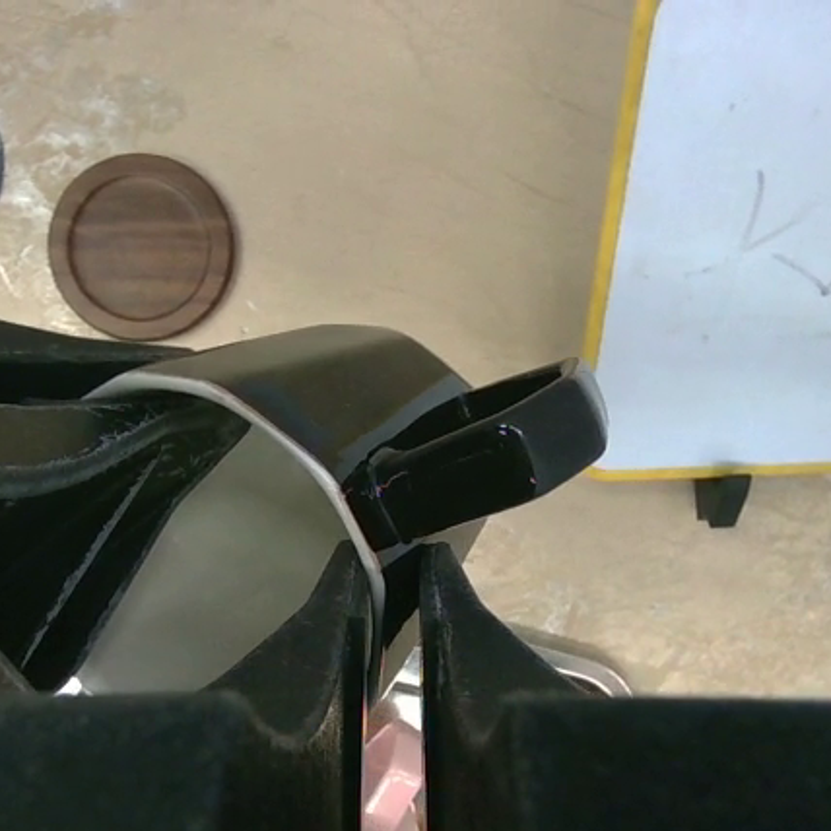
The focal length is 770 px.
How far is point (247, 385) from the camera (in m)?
0.130
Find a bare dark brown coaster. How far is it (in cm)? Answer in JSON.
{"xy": [140, 237], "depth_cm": 37.0}
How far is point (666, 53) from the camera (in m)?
0.249
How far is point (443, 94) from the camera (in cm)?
37.1
